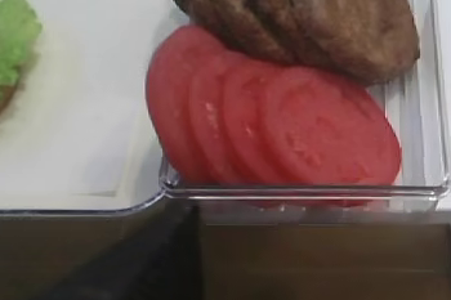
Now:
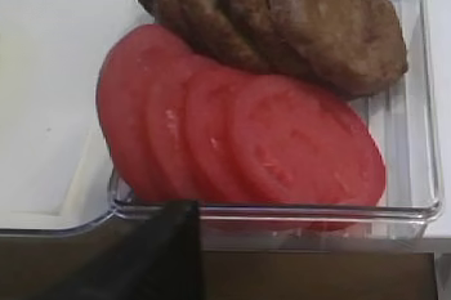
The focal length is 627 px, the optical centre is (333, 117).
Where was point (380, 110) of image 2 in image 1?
[396, 95]
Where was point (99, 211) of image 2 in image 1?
[151, 193]
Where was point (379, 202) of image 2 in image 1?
[395, 181]
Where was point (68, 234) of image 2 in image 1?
[124, 214]
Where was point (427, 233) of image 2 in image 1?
[439, 207]
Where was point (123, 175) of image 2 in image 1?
[171, 162]
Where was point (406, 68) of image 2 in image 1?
[418, 55]
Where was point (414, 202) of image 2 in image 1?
[427, 180]
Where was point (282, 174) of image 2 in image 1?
[310, 157]
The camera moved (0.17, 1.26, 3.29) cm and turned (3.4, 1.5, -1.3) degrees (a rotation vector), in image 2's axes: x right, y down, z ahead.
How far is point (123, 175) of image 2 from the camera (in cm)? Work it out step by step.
Same point in image 1: (171, 162)
Lens distortion: small
Corrected for the turn = (171, 162) rotated by (-3.4, -1.5, 1.3) degrees = (151, 196)
Parallax in x = 151 - 123 = 28 px
Pixels from centre = 151 - 333 = -182 px
Depth = (focal length * move right - pixels from centre * move ahead) / parallax = (627 * 0.17 - (-182) * 3.29) / 28 = (106.59 - (-598.78)) / 28 = 705.37 / 28 = 25.2 cm
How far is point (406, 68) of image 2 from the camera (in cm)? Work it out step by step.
Same point in image 1: (418, 55)
Lens distortion: small
Corrected for the turn = (418, 55) rotated by (-3.4, -1.5, 1.3) degrees = (402, 94)
Parallax in y = 94 - 68 = 26 px
Pixels from centre = 94 - 117 = -23 px
Depth = (focal length * move down - pixels from centre * move ahead) / parallax = (627 * 1.26 - (-23) * 3.29) / 26 = (790.02 - (-75.67)) / 26 = 865.69 / 26 = 33.3 cm
